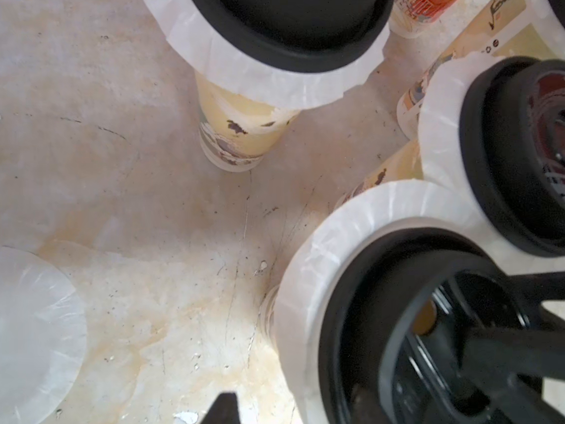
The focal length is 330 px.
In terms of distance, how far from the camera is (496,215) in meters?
0.134

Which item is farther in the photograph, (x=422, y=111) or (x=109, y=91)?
(x=109, y=91)

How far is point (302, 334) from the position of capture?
0.111 m

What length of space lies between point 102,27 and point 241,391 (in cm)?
29.9

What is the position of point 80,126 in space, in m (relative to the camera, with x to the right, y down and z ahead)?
(-0.156, -0.061, 0.265)

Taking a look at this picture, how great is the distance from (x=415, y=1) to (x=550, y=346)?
337 mm

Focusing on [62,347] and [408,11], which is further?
[408,11]

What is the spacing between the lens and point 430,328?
109 millimetres

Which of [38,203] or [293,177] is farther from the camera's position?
[293,177]

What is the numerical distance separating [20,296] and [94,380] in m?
0.074

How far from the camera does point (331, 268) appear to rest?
11.5 centimetres

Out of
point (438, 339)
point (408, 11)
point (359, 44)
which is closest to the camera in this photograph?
point (438, 339)

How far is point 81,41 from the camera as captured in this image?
27.8 cm

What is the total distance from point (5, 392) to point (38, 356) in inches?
1.01

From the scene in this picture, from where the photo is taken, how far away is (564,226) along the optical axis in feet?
0.426

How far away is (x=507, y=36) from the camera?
0.219 meters

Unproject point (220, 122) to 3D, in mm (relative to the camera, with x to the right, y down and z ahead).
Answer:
(-36, -50, 203)

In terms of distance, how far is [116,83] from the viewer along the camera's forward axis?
27.9 centimetres

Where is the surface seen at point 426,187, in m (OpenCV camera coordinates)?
(0.055, -0.008, 0.126)

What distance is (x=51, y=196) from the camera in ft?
0.822

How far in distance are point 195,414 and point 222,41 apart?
0.238m

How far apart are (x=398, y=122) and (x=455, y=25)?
159 mm

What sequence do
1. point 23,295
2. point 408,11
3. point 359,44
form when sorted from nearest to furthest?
point 359,44 → point 23,295 → point 408,11
